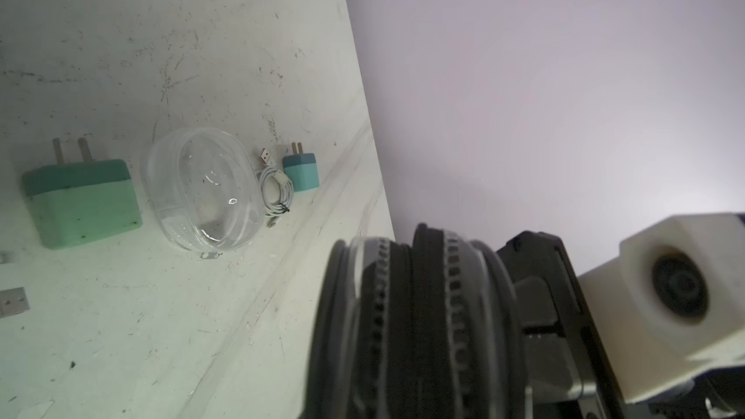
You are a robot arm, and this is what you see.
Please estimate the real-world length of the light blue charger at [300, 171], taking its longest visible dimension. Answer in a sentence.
Physically, the light blue charger at [300, 171] is about 65 mm in length.
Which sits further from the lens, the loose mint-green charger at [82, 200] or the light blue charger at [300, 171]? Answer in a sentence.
In this photo, of the light blue charger at [300, 171] and the loose mint-green charger at [82, 200], the more distant one is the light blue charger.
